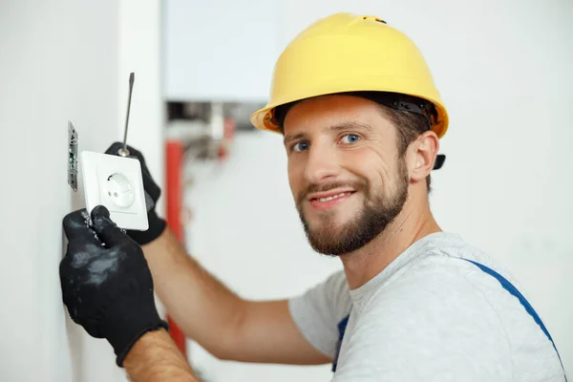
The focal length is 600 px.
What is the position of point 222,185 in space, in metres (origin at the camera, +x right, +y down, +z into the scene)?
(-0.26, -0.02, 2.48)

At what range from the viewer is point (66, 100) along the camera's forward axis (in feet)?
2.72

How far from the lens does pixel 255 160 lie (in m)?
2.50

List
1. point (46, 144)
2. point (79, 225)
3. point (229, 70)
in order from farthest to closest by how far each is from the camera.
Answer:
1. point (229, 70)
2. point (79, 225)
3. point (46, 144)

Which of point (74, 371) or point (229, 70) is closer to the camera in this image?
point (74, 371)

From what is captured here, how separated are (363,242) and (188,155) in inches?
54.4

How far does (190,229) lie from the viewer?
2.45 m

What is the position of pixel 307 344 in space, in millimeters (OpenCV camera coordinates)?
(52, 389, 1531)

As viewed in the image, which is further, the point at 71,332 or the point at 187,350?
the point at 187,350

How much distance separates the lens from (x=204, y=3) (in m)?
2.24

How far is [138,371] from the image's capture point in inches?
37.4

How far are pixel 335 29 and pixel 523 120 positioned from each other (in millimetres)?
1501

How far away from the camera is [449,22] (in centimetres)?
246

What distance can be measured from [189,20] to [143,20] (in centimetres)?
49

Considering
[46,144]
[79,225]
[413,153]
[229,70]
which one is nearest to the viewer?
[46,144]

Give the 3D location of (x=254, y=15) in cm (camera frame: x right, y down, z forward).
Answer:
(-12, -66, 226)

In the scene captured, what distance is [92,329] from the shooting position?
92cm

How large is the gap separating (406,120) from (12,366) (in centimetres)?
87

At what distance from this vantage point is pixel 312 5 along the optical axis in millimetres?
2479

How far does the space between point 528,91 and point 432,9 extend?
515mm

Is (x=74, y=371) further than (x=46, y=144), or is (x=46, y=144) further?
(x=74, y=371)

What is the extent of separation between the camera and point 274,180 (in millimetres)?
2484

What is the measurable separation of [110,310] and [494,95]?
1.98 metres
